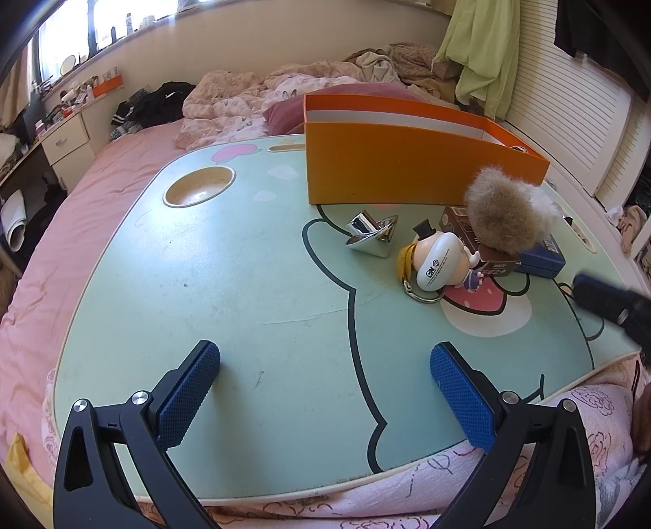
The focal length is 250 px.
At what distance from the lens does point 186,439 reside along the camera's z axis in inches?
3.29

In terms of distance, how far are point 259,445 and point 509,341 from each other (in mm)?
144

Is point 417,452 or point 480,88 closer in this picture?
point 417,452

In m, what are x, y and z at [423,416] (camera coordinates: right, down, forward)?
(0.045, 0.065, 0.094)

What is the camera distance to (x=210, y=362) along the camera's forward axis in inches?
3.89

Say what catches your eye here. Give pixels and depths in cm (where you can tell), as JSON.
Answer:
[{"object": "blue case", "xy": [543, 254]}, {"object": "brown carton", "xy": [460, 228], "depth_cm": 15.2}, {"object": "round figurine", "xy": [438, 263], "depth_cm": 11.6}, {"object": "fluffy ball", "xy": [505, 212], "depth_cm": 11.1}, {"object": "shiny silver holder", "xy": [372, 236], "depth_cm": 14.2}, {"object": "open orange box", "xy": [391, 163], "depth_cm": 16.4}]

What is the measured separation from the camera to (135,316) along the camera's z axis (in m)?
0.124

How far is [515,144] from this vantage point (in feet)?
0.644

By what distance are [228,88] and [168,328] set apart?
3.724ft

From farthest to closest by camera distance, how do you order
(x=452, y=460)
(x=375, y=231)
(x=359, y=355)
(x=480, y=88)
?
(x=480, y=88), (x=375, y=231), (x=359, y=355), (x=452, y=460)

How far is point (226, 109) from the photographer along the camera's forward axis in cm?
63.5

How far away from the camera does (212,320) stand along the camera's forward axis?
0.125 meters

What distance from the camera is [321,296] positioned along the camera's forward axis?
0.137 m

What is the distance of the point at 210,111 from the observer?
0.659m

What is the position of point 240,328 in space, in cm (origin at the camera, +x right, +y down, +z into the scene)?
(-4.3, 2.9, 12.3)

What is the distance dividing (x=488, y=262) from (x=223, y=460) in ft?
0.578

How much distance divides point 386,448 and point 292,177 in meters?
0.221

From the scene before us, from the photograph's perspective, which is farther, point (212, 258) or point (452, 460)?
point (212, 258)
